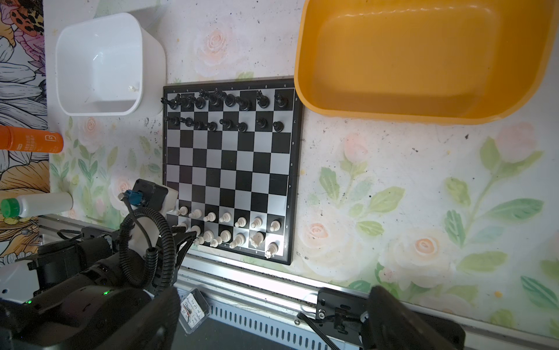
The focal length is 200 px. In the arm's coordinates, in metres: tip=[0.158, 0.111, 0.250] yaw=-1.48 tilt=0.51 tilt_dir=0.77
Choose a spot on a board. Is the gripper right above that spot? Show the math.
Board: at (230, 169)
Spot straight below the gripper: (321, 205)
Error right in the image ≈ -0.159 m
Error up in the image ≈ 0.056 m
Image right, in the arm's axes = (cos(yaw), sin(yaw)) = (cos(-1.48), sin(-1.48)) = (0.091, -0.996)
Image up, in the arm's axes = (-sin(yaw), cos(yaw)) = (0.996, 0.091)
Move = error right × image right + error up × image up = -0.159 × (0.091, -0.996) + 0.056 × (0.996, 0.091) = (0.041, 0.163) m
New position = tip + move = (0.158, 0.111) + (0.041, 0.163) = (0.199, 0.274) m
Length of the move = √(0.041² + 0.163²) = 0.168 m
Lined up (within 0.02 m)? 0.168 ≥ 0.02, so no
